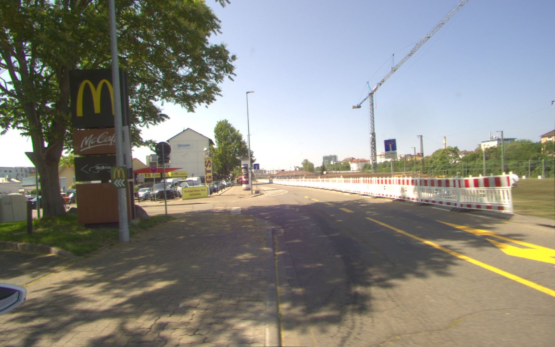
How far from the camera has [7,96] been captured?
9698 millimetres

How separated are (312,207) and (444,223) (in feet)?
22.0

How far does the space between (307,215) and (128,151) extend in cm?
672

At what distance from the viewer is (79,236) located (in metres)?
6.73

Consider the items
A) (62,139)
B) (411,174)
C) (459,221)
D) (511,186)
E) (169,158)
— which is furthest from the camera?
(411,174)

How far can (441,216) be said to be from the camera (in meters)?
8.84

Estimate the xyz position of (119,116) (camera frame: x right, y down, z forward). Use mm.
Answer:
(-3802, -1432, 6805)

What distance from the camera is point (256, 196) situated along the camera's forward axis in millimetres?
27326

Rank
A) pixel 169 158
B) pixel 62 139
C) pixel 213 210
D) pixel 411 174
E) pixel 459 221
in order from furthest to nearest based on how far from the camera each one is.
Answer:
pixel 411 174
pixel 213 210
pixel 169 158
pixel 62 139
pixel 459 221

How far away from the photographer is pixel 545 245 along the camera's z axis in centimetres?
509

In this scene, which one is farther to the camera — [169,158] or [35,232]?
[169,158]

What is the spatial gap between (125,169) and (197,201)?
18518mm

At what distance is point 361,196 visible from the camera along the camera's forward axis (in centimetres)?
1752

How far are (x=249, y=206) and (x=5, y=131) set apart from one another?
11.3 meters

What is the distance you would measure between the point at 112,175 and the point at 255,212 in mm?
7526

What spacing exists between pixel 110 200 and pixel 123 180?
5.63 ft

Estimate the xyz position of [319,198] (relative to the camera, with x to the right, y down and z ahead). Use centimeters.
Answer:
(282, 125, 1900)

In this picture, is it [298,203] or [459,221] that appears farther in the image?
[298,203]

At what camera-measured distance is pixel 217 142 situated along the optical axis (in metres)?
74.2

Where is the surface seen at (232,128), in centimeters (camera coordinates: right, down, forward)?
(-1259, -1338, 7822)

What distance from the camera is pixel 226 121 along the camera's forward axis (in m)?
78.3

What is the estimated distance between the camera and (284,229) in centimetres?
878

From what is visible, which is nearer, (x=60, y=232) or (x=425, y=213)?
(x=60, y=232)
